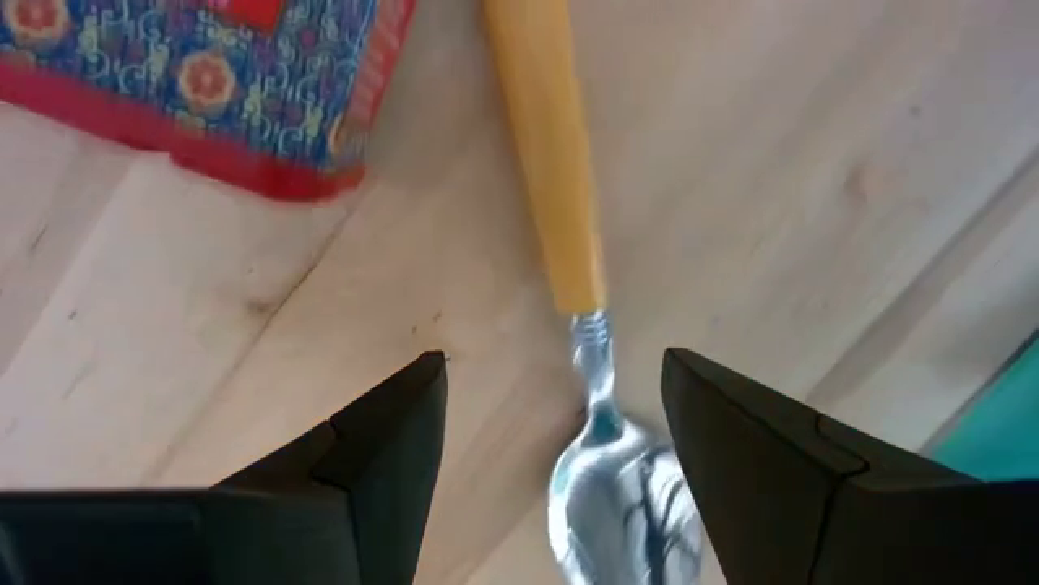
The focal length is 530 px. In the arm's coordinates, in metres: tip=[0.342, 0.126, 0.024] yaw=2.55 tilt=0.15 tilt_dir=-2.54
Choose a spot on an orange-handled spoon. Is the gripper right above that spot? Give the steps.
Orange-handled spoon: pixel (559, 244)
Spot straight below the gripper: (550, 333)
Gap right in the image ≈ 0.000 m
Gap up in the image ≈ 0.024 m
Image right, in the arm's axes = (cos(yaw), sin(yaw)) = (cos(2.55), sin(2.55)) = (-0.830, 0.558)
Image up, in the arm's axes = (-sin(yaw), cos(yaw)) = (-0.558, -0.830)
Move = gap right × image right + gap up × image up = 0.000 × (-0.830, 0.558) + 0.024 × (-0.558, -0.830) = (-0.013, -0.020) m
Target = tip + move = (0.342, 0.126) + (-0.013, -0.020) = (0.329, 0.106) m
Distance to move = √((-0.013)² + (-0.020)²) = 0.024 m
Lined up (within 0.02 m)? 0.024 ≥ 0.02, so no
